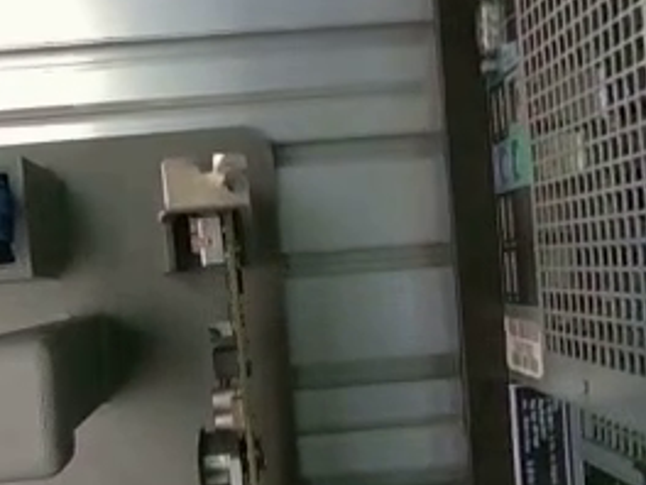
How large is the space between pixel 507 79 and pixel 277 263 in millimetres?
100

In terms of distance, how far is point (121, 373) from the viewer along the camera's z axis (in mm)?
333

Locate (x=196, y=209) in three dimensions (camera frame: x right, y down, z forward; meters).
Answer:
(-0.029, -0.007, 0.220)

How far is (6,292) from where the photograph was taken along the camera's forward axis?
330mm

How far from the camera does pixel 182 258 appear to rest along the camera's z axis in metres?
0.308

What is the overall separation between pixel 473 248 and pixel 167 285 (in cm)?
10.6

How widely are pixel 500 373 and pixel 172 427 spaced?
11.5 cm

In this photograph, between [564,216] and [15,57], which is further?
[15,57]

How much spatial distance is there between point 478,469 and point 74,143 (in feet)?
0.588

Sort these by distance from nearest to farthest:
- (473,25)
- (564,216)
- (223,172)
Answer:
(223,172), (564,216), (473,25)

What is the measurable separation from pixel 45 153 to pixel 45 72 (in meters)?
0.030

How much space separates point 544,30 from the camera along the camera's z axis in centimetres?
27.3

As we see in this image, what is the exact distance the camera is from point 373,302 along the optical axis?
0.345 m

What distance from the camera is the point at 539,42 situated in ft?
0.916

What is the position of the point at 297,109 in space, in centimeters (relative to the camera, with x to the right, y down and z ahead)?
(-0.9, -4.7, 34.5)

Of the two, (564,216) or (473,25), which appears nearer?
(564,216)

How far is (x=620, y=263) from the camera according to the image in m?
0.228

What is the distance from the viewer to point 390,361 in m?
0.345

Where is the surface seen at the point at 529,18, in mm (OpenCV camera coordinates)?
(60, -65, 286)

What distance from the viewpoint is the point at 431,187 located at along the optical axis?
347 millimetres

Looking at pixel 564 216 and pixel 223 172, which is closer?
pixel 223 172

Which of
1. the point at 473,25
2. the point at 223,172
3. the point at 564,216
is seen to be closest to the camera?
the point at 223,172

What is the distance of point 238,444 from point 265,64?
0.143 meters
